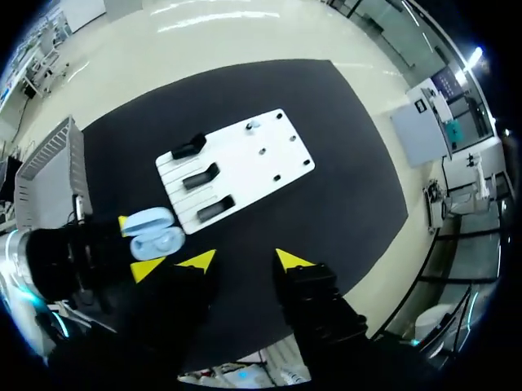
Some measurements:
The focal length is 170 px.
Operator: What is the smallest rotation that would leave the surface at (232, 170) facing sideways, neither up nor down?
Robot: 89°.
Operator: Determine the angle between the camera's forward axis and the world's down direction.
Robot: 18°.
